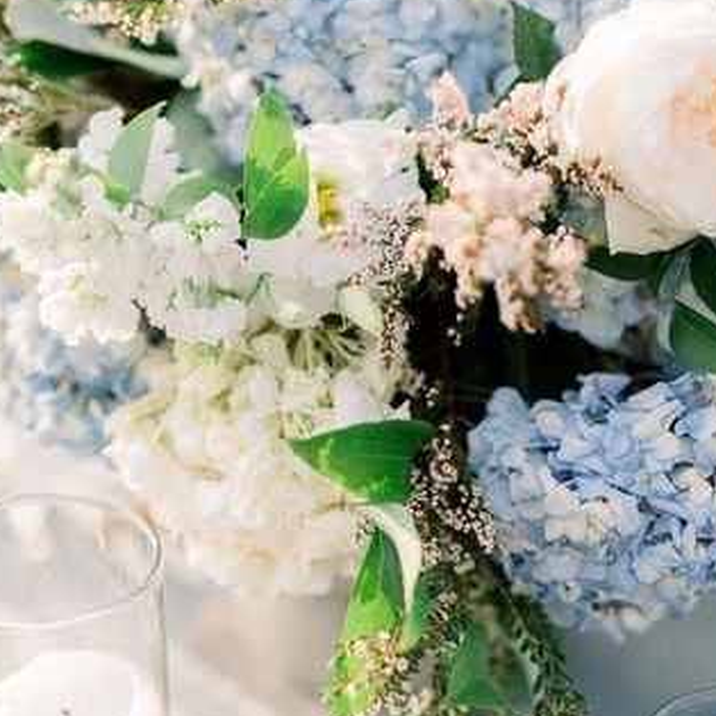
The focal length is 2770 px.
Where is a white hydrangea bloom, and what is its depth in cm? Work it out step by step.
Location: (251, 453)
Edges: (223, 585), (278, 330)
Size in pixels = sqrt((278 - 223)**2 + (585 - 330)**2) = 261 px
Physical size ~ 9.4 cm
Depth = focal length * physical size / size in pixels = 2770 * 9.4 / 261 = 99.8 cm
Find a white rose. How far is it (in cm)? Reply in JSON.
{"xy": [687, 112], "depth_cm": 91.5}
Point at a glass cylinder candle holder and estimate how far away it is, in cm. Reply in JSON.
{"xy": [44, 705], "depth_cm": 96.4}
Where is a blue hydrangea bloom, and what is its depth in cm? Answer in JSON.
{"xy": [648, 487], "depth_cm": 95.9}
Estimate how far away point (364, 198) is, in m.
0.935
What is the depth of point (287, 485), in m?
0.986
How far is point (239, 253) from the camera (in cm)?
93.9
